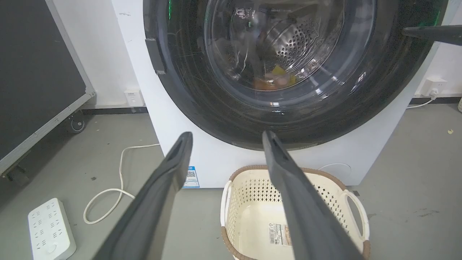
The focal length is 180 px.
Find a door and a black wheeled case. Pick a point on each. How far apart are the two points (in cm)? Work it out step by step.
Door: at (187, 90), depth ≈ 35.7 cm
Black wheeled case: at (36, 72), depth ≈ 70.1 cm
Offset in the image plane ≈ 75.5 cm
Depth offset = 70.1 − 35.7 = 34.4 cm
Straight-line distance = √(offset in the image plane² + depth offset²) = √(75.5² + 34.4²) = 83.0 cm
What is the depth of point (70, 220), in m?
0.569
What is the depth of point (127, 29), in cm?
31.5
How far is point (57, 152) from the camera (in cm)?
85.8
